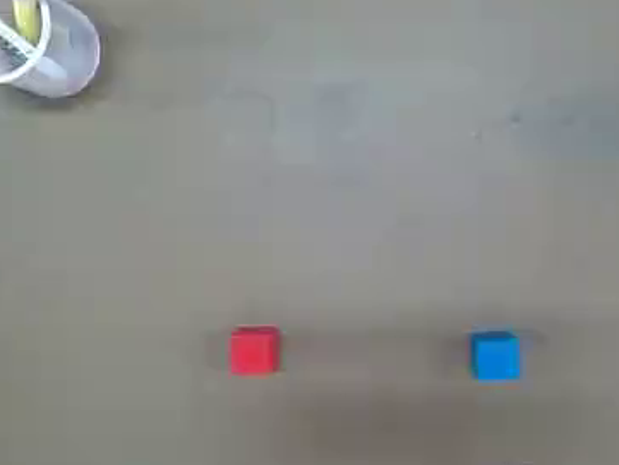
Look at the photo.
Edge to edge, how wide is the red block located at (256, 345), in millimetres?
41mm.

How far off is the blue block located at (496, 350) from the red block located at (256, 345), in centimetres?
20.4cm.

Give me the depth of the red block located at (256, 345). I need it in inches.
22.3in.

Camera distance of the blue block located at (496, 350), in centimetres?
56.2cm.

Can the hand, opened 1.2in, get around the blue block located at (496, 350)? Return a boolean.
False

